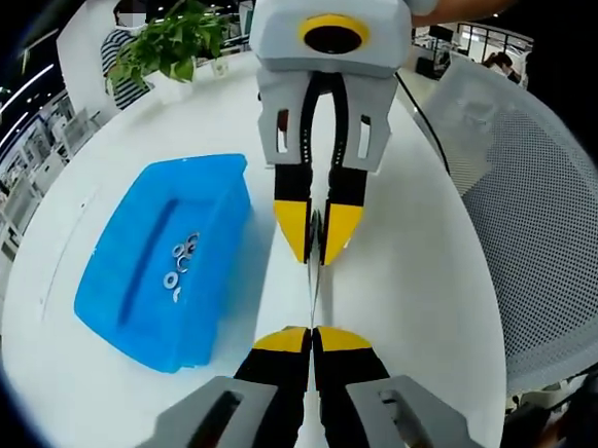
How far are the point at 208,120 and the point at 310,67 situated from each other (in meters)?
0.342

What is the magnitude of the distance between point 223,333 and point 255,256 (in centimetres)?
6.7

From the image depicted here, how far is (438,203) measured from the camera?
0.194 meters

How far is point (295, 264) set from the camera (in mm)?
165

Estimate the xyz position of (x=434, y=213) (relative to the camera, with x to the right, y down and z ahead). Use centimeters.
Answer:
(13.5, -1.2, 18.6)

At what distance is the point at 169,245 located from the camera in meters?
0.182

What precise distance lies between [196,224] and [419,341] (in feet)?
0.703

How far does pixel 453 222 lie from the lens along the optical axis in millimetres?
178

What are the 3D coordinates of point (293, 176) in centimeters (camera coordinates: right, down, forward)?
(-0.3, -2.8, 12.7)

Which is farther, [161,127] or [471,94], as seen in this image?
[161,127]

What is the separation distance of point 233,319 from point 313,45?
0.547 ft

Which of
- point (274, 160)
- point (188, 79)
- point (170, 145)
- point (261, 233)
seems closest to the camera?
point (274, 160)

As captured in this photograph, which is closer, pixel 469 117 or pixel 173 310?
pixel 173 310

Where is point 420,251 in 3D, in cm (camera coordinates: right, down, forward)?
(10.2, 2.3, 16.3)

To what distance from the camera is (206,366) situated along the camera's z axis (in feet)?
0.387

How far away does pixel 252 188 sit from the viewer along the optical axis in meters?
0.223

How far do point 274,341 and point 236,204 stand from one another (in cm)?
11.1

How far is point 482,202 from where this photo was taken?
0.681ft

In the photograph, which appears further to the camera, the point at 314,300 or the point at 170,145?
the point at 170,145

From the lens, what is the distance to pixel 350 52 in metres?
0.073

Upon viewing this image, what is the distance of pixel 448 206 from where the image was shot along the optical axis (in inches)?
7.53

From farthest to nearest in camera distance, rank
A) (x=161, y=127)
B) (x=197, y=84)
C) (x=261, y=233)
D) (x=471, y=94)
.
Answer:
(x=197, y=84)
(x=161, y=127)
(x=471, y=94)
(x=261, y=233)
